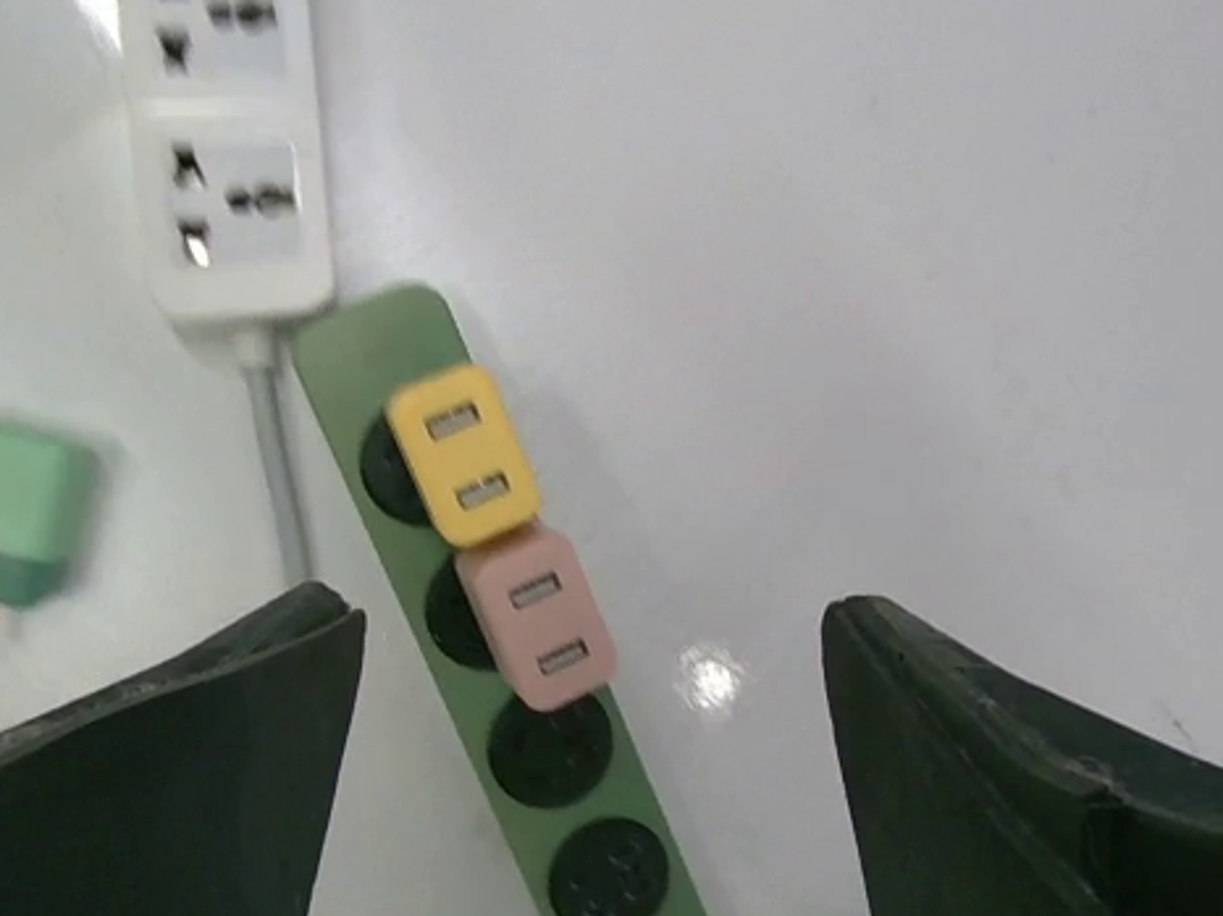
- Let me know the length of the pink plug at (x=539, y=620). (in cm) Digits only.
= 4.2
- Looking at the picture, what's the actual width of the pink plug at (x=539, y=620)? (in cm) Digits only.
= 2.7
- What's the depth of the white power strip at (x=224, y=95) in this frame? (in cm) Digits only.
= 26.9
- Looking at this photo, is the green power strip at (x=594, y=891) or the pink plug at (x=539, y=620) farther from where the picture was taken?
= green power strip
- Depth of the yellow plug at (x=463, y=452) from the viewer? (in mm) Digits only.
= 241
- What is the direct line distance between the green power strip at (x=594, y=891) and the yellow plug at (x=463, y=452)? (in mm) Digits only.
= 143
